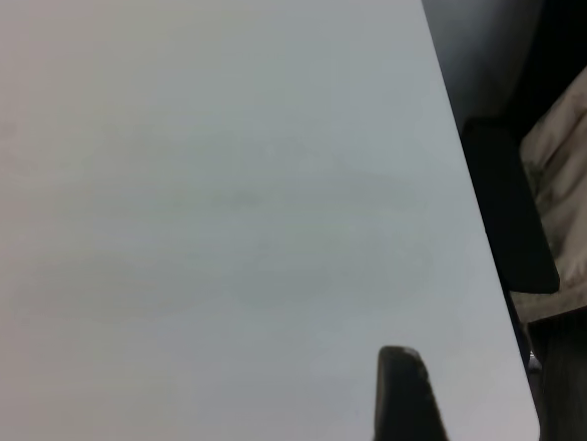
Along the camera's viewing axis, the spot at pixel [503, 176] is 29.9 in out.
In the depth comparison of the spot at pixel [250, 206] and the spot at pixel [153, 363], the closer one is the spot at pixel [153, 363].
From where the picture was taken, the spot at pixel [129, 349] is about 18.2 in away.
From the spot at pixel [153, 363] to the spot at pixel [503, 176] it is 19.6 in.
The distance from the camera to the spot at pixel [458, 193] is 21.7 in.
